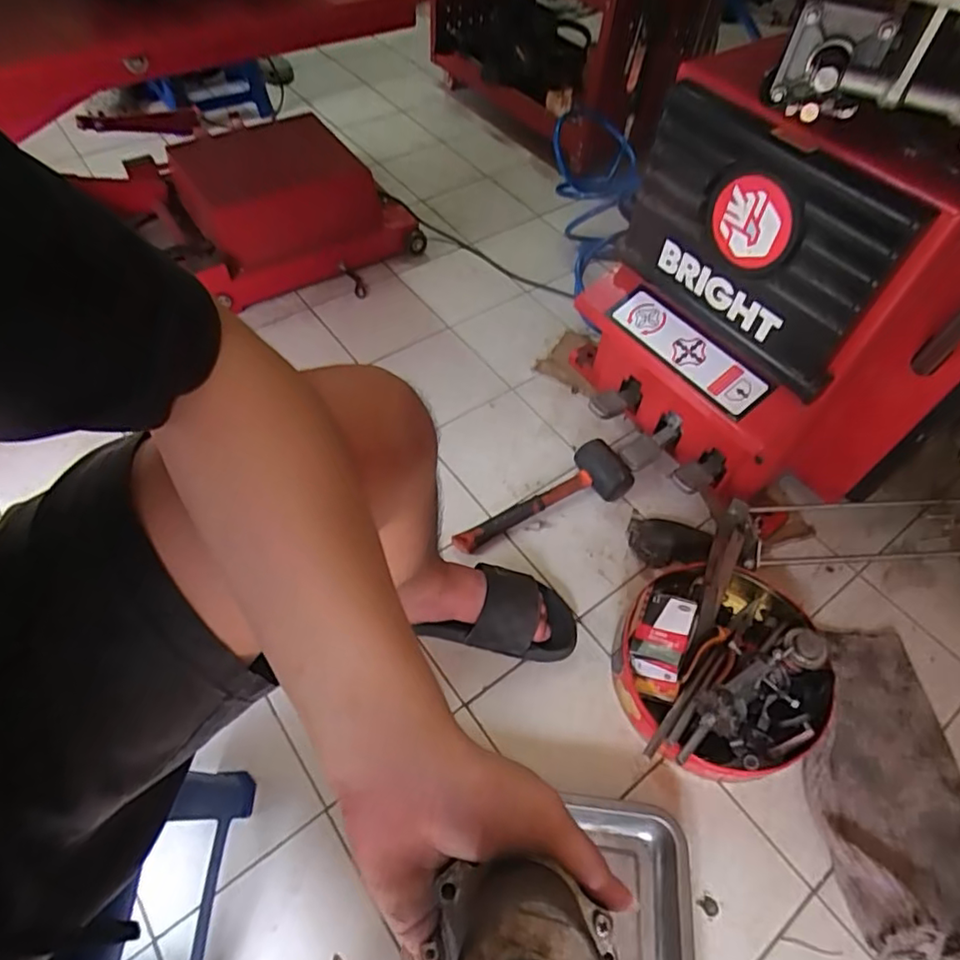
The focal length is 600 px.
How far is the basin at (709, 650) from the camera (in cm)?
77.0
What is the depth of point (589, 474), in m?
0.886
